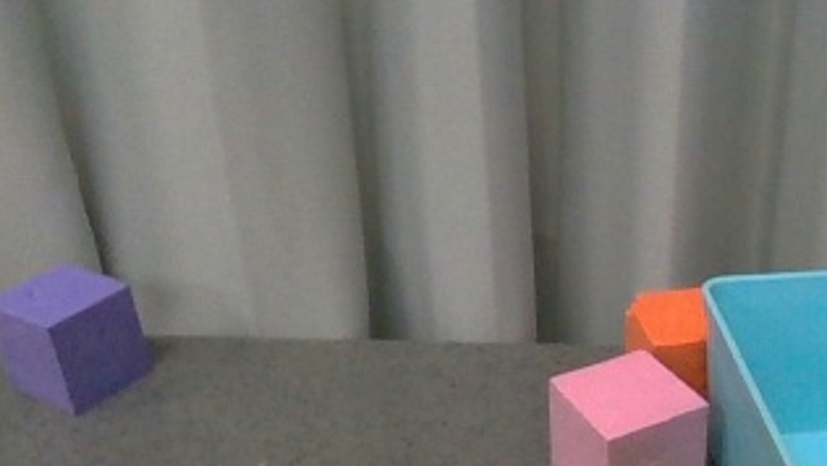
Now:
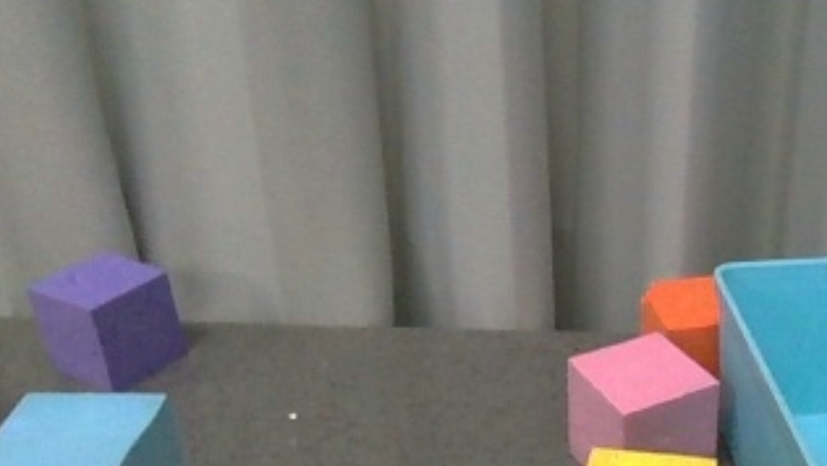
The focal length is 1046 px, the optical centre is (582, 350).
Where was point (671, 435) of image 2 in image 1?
[657, 460]
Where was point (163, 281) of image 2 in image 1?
[126, 295]
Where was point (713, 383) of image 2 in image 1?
[701, 404]
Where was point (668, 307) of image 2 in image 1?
[654, 321]
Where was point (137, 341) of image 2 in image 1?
[98, 359]
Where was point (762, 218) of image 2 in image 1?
[752, 223]
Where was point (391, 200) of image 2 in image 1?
[365, 207]
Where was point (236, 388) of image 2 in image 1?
[204, 407]
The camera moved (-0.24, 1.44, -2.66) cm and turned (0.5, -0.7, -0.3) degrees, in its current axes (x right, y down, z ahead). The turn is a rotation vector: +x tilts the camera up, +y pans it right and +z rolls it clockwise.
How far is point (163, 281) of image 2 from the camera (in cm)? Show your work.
Match in image 1: (126, 295)
Lens distortion: small
Without the rotation = (126, 295) rotated by (-0.5, 0.7, 0.3) degrees = (142, 302)
Parallax in x = 142 - 163 = -21 px
Pixels from centre = 142 - 582 = -440 px
Depth = (focal length * move right - pixels from centre * move ahead) / parallax = (1046 * (-0.24) - (-440) * (-2.66)) / (-21) = (-251.04 - 1170.4) / (-21) = -1421.44 / (-21) = 67.7 cm
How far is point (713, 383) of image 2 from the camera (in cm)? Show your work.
Match in image 1: (701, 404)
Lens distortion: small
Without the rotation = (701, 404) rotated by (-0.5, 0.7, 0.3) degrees = (714, 414)
Parallax in y = 414 - 383 = 31 px
Pixels from centre = 414 - 350 = 64 px
Depth = (focal length * move down - pixels from centre * move ahead) / parallax = (1046 * 1.44 - 64 * (-2.66)) / 31 = (1506.24 - (-170.24)) / 31 = 1676.48 / 31 = 54.1 cm
